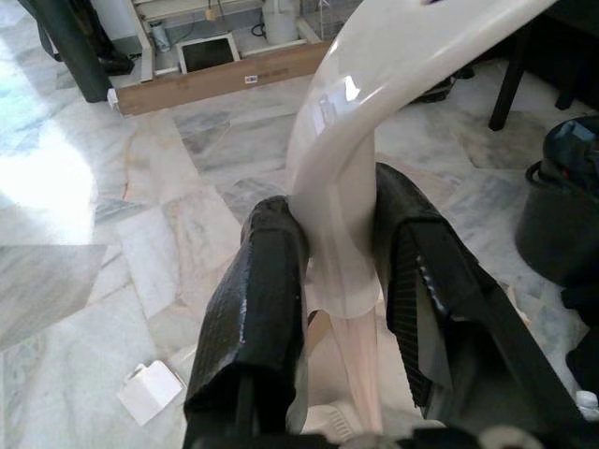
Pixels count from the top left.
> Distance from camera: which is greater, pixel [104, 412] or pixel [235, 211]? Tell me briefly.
From the camera's viewpoint, the farther of pixel [104, 412] and pixel [235, 211] is pixel [235, 211].
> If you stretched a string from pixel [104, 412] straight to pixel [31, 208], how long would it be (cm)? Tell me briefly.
The estimated distance from pixel [31, 208] to pixel [104, 412] is 79.7 cm.
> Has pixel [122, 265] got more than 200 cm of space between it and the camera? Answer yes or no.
no
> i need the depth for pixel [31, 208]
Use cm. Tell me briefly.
From the viewpoint of this photo, pixel [31, 208] is 124.7 cm away.
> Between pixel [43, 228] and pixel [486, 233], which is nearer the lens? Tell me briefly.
Of pixel [486, 233] and pixel [43, 228], the one in front from the camera's view is pixel [486, 233].
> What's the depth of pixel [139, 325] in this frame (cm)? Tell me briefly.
Looking through the camera, pixel [139, 325] is about 91.5 cm away.
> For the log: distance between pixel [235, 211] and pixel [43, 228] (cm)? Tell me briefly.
The straight-line distance between pixel [235, 211] and pixel [43, 228] is 61.0 cm.
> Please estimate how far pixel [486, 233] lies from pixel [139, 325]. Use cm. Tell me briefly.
The straight-line distance between pixel [486, 233] and pixel [139, 325] is 90.8 cm.
